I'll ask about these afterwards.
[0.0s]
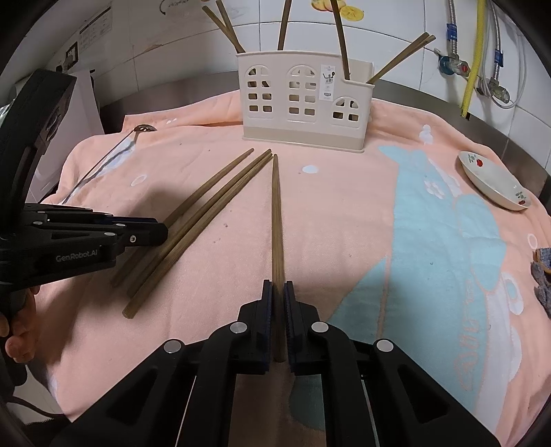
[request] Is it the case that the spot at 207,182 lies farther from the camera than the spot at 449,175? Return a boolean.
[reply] false
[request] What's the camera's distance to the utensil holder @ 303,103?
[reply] 0.248 m
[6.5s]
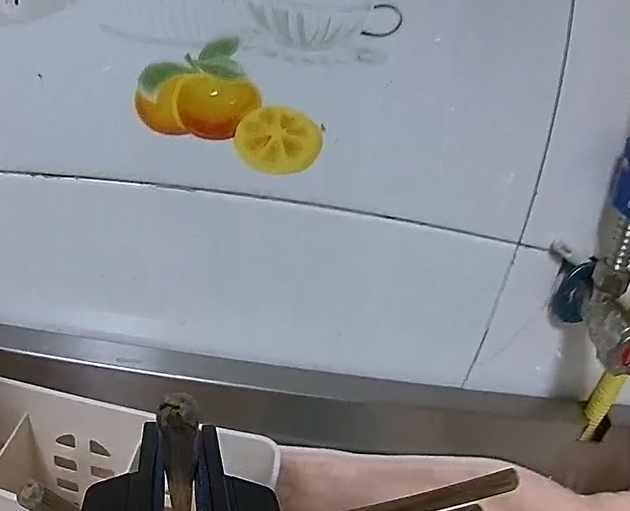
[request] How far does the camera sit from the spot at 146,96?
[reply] 0.256 m
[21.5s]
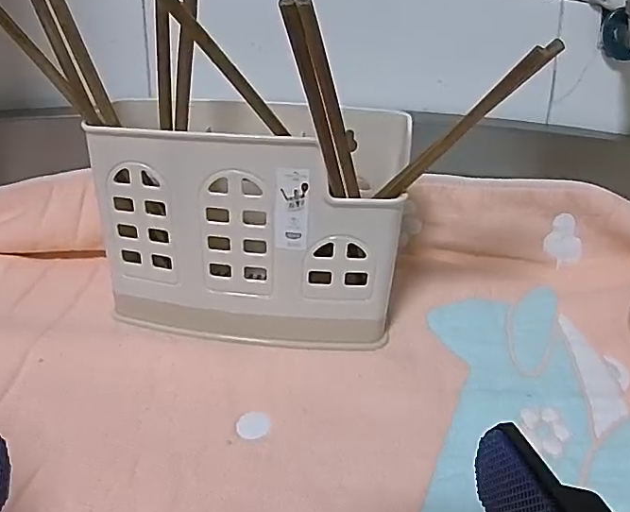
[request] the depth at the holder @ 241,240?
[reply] 0.344 m
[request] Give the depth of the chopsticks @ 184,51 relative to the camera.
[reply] 0.269 m
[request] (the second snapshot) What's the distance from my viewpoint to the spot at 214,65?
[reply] 0.253 m
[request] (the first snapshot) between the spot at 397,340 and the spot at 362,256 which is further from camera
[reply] the spot at 362,256
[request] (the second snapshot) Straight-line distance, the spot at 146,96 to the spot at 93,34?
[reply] 0.044 m
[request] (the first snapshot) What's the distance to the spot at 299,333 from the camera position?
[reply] 0.077 m
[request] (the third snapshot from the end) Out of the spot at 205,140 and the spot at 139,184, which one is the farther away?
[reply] the spot at 205,140
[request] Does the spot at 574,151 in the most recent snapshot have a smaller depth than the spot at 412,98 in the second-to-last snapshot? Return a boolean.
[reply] false
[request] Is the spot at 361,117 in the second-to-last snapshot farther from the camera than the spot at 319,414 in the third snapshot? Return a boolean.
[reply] false
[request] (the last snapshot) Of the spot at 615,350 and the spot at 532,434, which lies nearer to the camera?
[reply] the spot at 532,434
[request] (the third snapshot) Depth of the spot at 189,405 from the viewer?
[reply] 0.328 m
